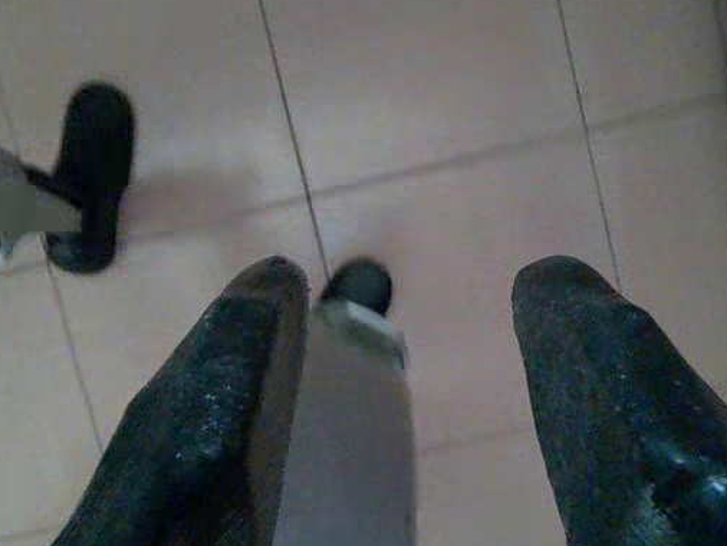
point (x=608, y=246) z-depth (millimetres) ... 605
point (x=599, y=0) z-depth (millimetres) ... 575
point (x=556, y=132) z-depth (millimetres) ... 591
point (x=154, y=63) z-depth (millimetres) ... 603
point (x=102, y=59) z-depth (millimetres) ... 604
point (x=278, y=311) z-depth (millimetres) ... 74
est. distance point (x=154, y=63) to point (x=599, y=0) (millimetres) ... 471
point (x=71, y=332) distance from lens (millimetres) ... 635
